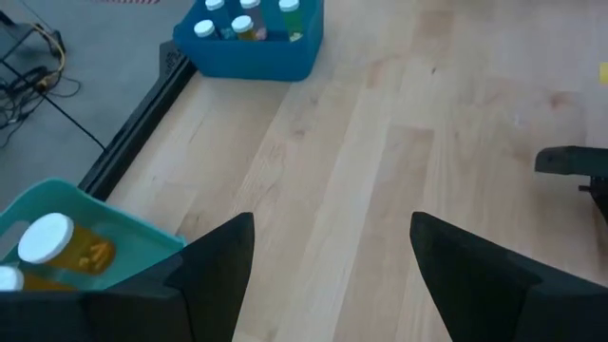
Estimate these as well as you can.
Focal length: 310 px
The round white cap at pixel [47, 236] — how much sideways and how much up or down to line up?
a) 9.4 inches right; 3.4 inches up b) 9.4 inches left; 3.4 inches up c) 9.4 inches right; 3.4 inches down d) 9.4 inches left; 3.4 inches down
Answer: d)
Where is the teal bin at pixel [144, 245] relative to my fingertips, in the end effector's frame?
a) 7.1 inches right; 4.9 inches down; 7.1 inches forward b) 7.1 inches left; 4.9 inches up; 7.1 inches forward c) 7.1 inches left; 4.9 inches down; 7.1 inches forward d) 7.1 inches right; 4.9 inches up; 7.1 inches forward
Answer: c)
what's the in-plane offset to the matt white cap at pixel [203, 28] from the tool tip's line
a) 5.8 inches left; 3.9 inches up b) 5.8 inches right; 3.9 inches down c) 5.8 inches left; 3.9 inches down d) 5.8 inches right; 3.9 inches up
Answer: a)
